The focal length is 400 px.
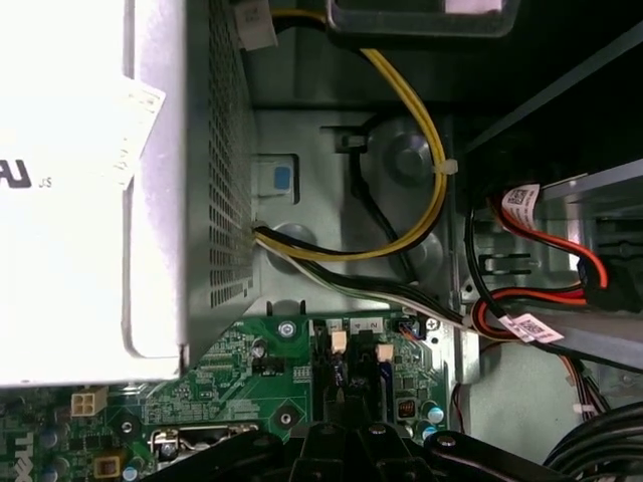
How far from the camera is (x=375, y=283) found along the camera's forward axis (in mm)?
199

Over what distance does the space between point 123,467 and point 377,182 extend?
0.608 ft

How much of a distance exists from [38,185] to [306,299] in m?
0.160

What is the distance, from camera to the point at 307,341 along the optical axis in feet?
0.643

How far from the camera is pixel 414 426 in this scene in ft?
0.626

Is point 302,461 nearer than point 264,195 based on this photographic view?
Yes

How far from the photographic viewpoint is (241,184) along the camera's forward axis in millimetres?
133

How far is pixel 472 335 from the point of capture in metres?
0.208

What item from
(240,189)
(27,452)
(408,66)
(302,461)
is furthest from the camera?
(27,452)

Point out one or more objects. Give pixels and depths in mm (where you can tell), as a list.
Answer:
- supply box (60, 201): 54 mm
- pale label (131, 131): 55 mm
- red cable (602, 268)
- white tag (519, 197): 149 mm
- yellow cable (427, 132)

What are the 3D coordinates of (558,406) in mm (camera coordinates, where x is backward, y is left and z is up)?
(-223, -135, -91)

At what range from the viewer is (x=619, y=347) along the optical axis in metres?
0.108

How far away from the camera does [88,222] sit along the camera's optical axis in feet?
0.178

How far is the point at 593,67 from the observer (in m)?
0.123

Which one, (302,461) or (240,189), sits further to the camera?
(240,189)

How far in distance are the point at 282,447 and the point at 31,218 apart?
0.078 m

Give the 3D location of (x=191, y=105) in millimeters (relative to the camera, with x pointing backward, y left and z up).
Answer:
(-61, 20, 22)

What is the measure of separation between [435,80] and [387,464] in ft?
0.506
